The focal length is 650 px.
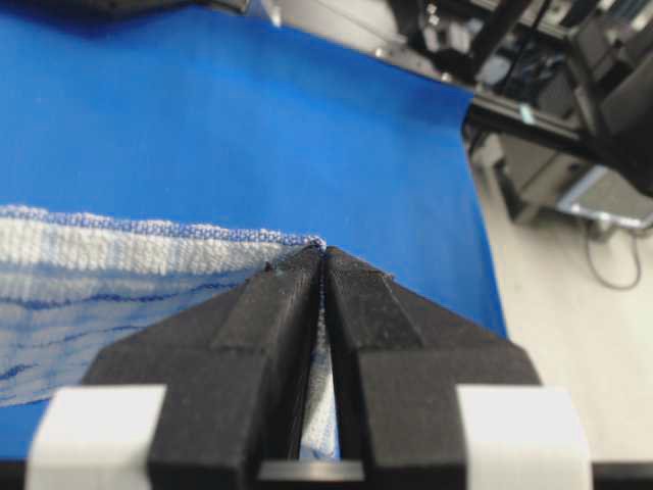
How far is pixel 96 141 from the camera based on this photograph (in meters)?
0.365

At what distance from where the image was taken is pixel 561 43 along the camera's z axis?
2.233 ft

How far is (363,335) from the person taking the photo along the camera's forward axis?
10.0 cm

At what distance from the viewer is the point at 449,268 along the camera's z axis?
42.4cm

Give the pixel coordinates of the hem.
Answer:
[154, 228]

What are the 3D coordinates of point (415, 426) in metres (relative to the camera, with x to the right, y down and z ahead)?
(0.012, 0.022, 0.079)

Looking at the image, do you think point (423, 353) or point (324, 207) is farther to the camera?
point (324, 207)

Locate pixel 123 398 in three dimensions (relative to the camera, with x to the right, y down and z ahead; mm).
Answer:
(-23, 19, 78)

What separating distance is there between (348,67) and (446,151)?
0.323 feet

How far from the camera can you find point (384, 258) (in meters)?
0.406

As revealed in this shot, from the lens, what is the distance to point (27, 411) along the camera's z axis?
267 millimetres

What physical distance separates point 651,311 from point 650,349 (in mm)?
136

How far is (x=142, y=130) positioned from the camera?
0.385 m

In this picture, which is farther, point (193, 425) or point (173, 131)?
point (173, 131)

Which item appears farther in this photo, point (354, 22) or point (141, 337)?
point (354, 22)

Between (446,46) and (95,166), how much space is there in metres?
0.356

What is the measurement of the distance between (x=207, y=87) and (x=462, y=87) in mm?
208

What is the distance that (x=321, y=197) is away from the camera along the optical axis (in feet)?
1.362
